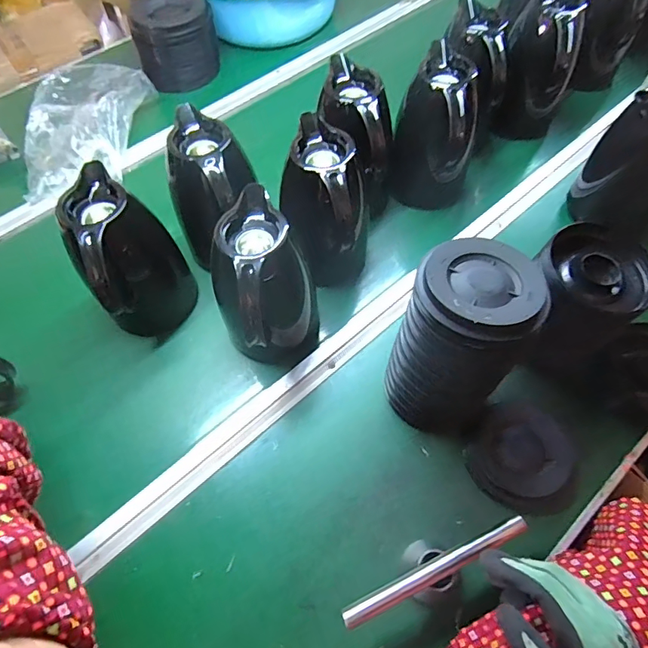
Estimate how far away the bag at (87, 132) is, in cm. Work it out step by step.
Edges: (57, 70), (57, 198)
True size ≈ 22.7 cm
Size in the image = 198 − 70 = 128 px
Focal length ≈ 450 px
Distance = focal length × true size / size in the image = 450 × 22.7 / 128 = 79.8 cm
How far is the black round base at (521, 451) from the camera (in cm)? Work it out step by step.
Edges: (521, 401), (521, 515)
True size ≈ 13.7 cm
Size in the image = 515 − 401 = 114 px
Distance = focal length × true size / size in the image = 450 × 13.7 / 114 = 54.1 cm
